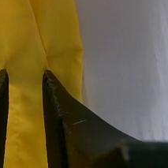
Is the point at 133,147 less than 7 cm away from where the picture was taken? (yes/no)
yes

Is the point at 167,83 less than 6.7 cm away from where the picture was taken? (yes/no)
no

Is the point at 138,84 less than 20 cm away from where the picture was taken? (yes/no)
yes

